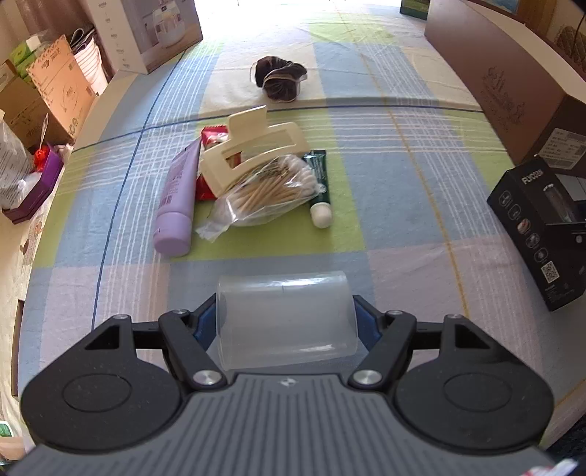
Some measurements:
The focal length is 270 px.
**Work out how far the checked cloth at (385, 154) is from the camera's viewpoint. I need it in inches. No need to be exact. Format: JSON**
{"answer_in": 9}

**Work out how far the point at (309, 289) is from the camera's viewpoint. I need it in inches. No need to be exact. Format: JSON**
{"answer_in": 5}

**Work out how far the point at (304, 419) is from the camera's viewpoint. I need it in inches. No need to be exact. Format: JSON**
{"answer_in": 2}

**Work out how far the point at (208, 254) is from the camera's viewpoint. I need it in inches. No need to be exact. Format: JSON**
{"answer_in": 8}

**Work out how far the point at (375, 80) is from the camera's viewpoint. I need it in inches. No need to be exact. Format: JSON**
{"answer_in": 11}

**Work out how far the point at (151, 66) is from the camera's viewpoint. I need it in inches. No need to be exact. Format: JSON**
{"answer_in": 13}

